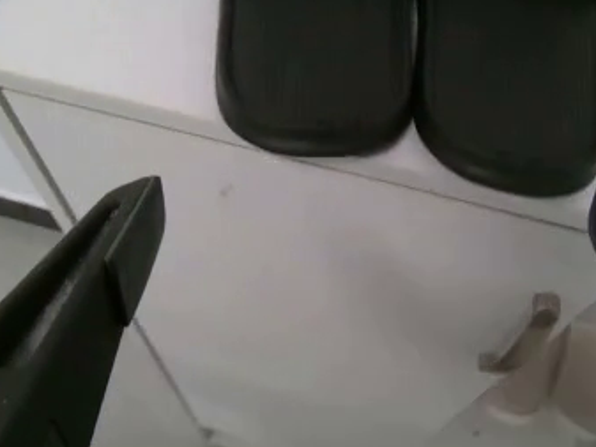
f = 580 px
distance from camera to the surface at (x=593, y=82): 0.231 m.
distance from camera to the surface at (x=25, y=110): 0.279 m.
distance from camera to the surface at (x=89, y=9): 0.271 m.
distance from camera to the surface at (x=75, y=6): 0.272 m.
distance from camera to the surface at (x=285, y=143): 0.224 m.
